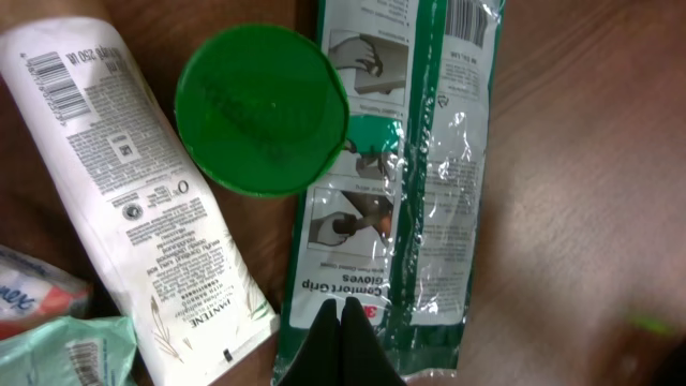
Question: The green-lidded jar at column 263, row 110 and the packet at column 384, row 241: distance? [centimeters]
Answer: I get 12.2 cm.

Question: Across, is the green-lidded jar bigger than 3 cm?
Answer: Yes

Question: If you measured from the camera, would the green-lidded jar or the packet at column 384, row 241 be closer?
Answer: The closer one is the green-lidded jar.

